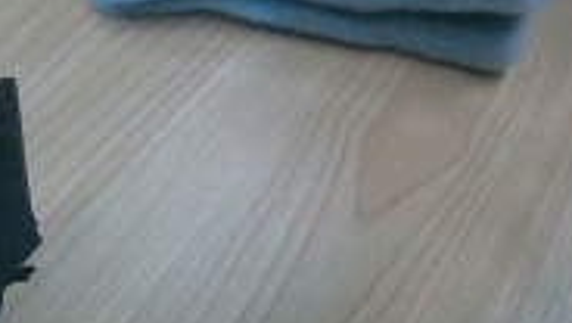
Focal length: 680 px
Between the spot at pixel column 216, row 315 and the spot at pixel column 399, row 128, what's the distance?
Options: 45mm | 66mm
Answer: 66mm
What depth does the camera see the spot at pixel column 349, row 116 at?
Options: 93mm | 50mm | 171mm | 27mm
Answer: 171mm
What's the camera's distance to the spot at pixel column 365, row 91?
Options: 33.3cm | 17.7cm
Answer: 17.7cm
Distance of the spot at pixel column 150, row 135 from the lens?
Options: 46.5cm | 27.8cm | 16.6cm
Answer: 16.6cm
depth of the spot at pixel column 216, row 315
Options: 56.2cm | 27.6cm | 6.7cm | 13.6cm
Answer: 13.6cm
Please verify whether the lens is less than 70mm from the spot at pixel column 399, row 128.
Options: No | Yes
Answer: No
